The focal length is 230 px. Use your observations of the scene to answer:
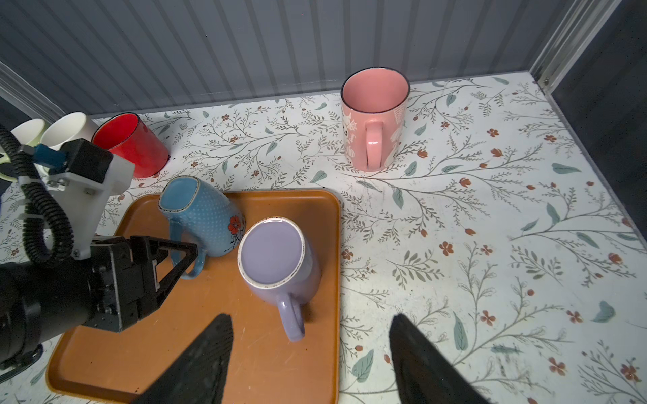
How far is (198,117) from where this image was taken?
524 mm

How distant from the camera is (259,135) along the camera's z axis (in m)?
0.46

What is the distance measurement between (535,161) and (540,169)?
1.4 centimetres

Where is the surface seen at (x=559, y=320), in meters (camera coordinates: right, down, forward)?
(0.262, 0.123, 0.239)

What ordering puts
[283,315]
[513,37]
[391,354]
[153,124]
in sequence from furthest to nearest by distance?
1. [153,124]
2. [513,37]
3. [283,315]
4. [391,354]

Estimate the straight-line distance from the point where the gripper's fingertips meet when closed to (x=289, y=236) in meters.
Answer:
0.15

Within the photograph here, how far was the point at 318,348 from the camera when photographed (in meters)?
0.26

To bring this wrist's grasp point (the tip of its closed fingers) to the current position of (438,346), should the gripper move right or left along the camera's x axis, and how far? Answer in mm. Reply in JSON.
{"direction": "right", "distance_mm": 139}

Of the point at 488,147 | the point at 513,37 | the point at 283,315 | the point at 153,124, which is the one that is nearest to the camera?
the point at 283,315

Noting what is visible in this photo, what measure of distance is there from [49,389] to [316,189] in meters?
0.43

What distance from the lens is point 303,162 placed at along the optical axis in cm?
40.7

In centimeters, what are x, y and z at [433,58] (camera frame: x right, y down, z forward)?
(24.0, -25.5, 44.6)

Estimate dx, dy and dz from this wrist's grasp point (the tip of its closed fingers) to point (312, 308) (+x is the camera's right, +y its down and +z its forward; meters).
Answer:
(0.003, 0.081, 0.188)

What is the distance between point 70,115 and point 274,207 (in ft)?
1.39

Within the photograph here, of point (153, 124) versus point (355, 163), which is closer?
point (355, 163)

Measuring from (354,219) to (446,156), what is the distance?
0.18 metres

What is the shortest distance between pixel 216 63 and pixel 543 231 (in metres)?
0.63

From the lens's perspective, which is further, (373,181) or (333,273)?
(373,181)

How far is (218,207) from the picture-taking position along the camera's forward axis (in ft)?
0.93

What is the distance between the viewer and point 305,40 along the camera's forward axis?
1.448 feet

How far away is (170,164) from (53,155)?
302 millimetres

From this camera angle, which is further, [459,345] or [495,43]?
[495,43]

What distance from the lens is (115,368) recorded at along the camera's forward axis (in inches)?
11.37

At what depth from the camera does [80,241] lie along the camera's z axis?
17.9cm

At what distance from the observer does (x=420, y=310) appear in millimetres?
266

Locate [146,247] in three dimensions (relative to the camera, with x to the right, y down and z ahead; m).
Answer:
(-0.145, 0.042, 0.200)

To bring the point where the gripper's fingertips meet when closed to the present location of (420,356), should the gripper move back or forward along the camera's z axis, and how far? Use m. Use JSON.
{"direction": "back", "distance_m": 0.022}
